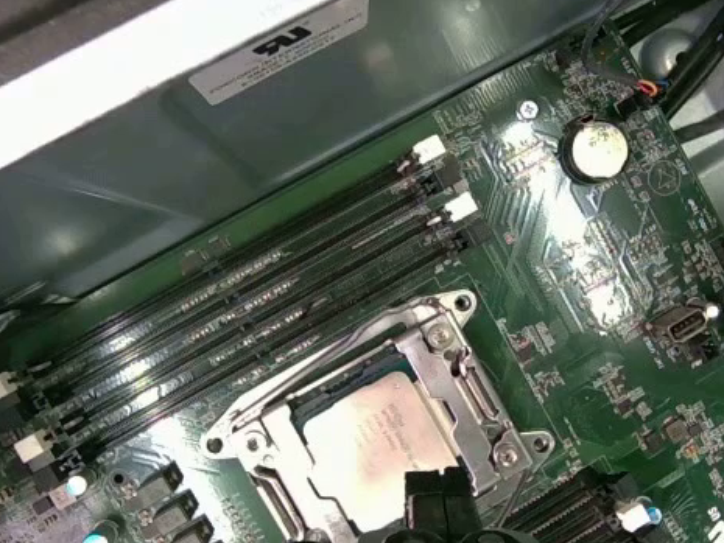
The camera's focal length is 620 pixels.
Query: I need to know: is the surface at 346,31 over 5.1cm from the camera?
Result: yes
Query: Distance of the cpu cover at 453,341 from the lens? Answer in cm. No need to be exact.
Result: 20cm from the camera.
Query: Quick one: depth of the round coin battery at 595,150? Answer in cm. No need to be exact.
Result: The depth is 20cm.
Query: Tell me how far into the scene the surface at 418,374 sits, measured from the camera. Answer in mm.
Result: Depth: 201mm.
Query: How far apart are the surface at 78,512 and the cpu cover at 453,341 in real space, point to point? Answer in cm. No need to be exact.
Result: approx 13cm
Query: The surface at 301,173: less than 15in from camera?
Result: yes
